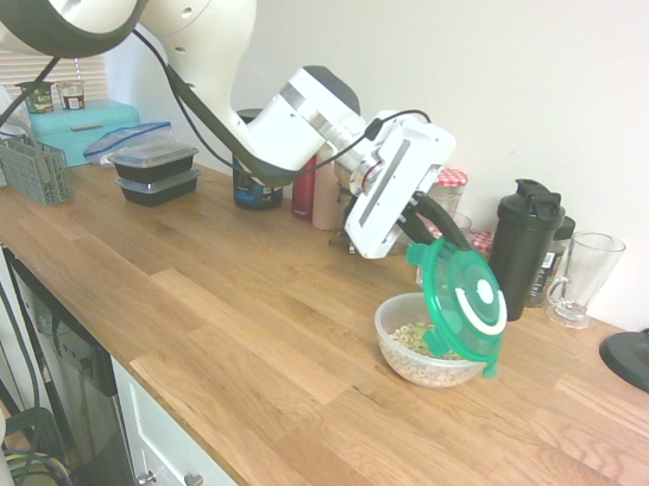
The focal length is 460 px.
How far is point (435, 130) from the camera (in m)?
0.56
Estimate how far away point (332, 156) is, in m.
0.68
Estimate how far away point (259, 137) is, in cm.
62.7
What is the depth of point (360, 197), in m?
0.67
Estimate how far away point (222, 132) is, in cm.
56.0
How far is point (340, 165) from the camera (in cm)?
66.2
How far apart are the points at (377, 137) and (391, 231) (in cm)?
13.2
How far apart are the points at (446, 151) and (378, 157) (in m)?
0.09
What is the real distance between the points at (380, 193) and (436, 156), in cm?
9.1
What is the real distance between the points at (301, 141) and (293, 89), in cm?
6.7
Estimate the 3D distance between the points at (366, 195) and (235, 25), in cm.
30.1
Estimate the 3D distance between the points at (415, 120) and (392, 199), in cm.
10.2
